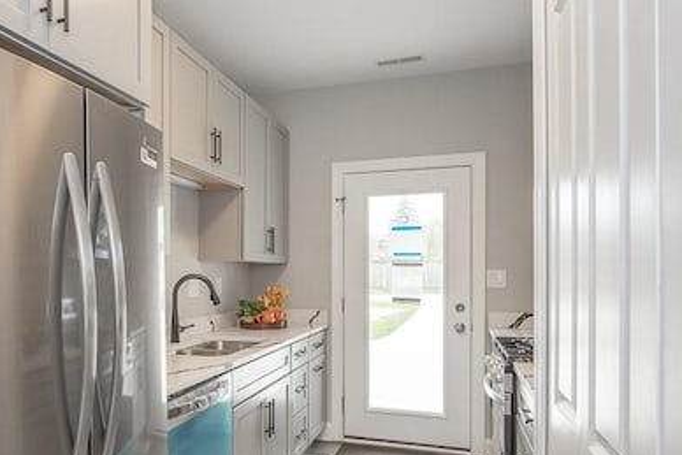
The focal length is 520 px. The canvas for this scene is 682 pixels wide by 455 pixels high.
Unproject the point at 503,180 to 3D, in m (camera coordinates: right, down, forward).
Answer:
(1.12, -0.32, 3.93)

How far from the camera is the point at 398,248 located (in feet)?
13.2

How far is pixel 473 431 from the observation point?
3.75 meters

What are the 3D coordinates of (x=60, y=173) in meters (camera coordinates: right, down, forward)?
(-0.63, -0.12, 1.09)

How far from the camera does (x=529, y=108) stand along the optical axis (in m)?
3.91

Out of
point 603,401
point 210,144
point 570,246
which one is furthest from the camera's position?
point 210,144

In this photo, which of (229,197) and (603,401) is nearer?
(603,401)

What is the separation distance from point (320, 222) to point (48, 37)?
302 cm

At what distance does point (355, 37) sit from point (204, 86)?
3.56 feet

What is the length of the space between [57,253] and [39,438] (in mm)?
397

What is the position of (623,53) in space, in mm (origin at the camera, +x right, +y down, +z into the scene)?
(380, -234, 807)

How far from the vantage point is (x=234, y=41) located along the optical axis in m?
3.30

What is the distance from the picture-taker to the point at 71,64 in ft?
4.35

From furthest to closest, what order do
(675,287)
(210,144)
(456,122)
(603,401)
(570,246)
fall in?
(456,122), (210,144), (570,246), (603,401), (675,287)

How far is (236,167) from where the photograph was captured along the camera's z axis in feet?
10.5

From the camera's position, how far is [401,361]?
395cm

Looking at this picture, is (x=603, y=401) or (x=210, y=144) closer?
(x=603, y=401)

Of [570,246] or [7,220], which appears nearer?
[7,220]

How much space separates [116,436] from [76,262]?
0.48 m

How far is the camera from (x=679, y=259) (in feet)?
1.94

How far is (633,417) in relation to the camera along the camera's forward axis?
72 cm

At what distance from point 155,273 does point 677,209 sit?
4.24 feet

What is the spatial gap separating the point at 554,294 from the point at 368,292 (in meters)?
2.79
